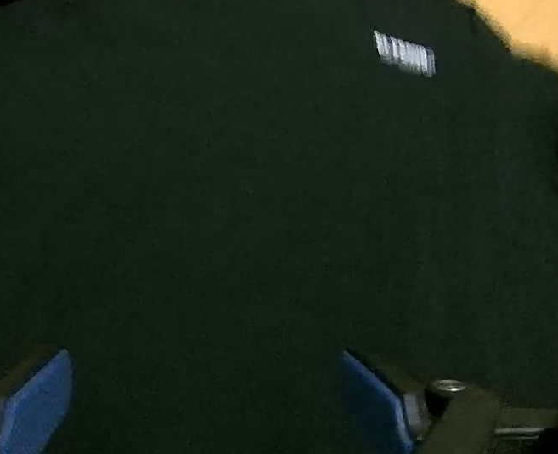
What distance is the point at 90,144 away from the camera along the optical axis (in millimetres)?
345

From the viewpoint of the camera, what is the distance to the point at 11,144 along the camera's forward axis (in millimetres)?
321

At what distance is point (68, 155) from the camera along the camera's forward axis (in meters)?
0.34

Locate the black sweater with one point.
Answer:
(200, 166)

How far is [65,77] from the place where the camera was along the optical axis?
36.7 centimetres

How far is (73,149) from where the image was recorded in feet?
1.11

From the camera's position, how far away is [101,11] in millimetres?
414
